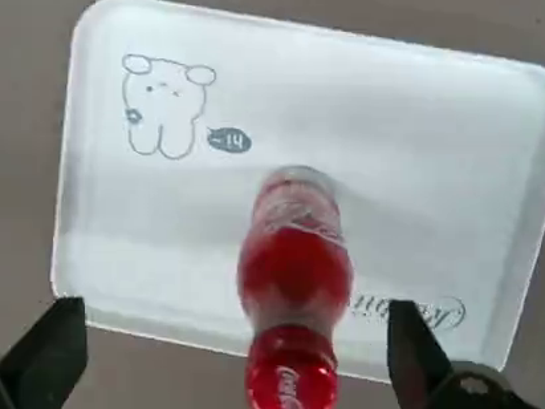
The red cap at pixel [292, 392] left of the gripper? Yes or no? No
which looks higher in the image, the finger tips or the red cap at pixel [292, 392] The finger tips
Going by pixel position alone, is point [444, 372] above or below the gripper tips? Below
